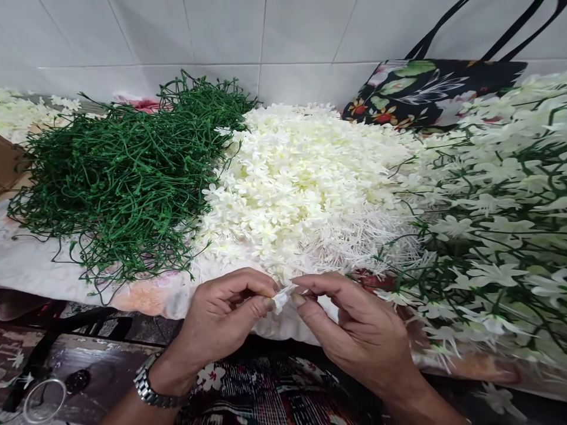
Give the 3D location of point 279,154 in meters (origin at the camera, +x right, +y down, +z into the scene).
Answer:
(-0.008, -0.104, 0.260)

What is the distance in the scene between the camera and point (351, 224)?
0.905ft

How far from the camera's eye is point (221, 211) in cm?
23.9

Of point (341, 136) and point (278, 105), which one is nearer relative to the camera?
point (341, 136)

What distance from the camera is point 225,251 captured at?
23.6 centimetres

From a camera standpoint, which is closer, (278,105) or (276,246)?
(276,246)

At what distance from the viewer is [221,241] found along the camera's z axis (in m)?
0.242

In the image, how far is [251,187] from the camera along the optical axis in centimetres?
25.9

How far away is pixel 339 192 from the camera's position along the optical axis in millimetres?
289

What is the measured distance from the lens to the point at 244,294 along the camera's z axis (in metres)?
0.187

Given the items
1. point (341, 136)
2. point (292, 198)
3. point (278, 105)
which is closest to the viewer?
point (292, 198)

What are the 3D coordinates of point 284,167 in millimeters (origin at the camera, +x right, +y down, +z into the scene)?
(-1, -78, 258)

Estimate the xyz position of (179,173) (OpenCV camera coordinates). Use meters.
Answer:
(-0.146, -0.075, 0.238)

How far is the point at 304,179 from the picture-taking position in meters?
0.276

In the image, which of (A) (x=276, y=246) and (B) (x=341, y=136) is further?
(B) (x=341, y=136)

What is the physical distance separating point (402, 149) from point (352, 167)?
0.183m

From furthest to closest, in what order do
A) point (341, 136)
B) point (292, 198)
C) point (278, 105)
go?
1. point (278, 105)
2. point (341, 136)
3. point (292, 198)

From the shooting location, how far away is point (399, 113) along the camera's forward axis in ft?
1.454

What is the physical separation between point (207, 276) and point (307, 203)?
18.0 cm

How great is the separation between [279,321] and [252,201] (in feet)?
0.632

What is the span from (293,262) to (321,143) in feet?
0.743

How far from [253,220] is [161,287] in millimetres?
165

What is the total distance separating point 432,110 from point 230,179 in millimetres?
425
